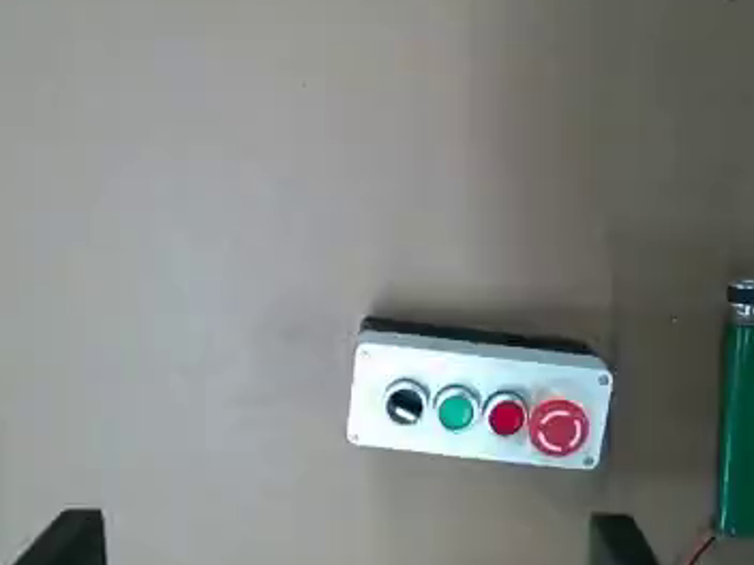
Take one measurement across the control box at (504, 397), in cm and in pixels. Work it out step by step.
Physical size ≈ 17.1 cm
Endpoints: (352, 379), (610, 410)
Apparent size = √((610 − 352)² + (410 − 379)²) = 260 px
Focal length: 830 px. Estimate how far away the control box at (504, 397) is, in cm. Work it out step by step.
Depth = focal length × physical size / apparent size = 830 × 17.1 / 260 = 54.6 cm
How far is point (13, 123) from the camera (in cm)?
57.8
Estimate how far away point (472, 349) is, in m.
0.55
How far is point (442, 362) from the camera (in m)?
0.55
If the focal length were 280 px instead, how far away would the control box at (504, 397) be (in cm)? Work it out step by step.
Depth = focal length × physical size / apparent size = 280 × 17.1 / 260 = 18.4 cm
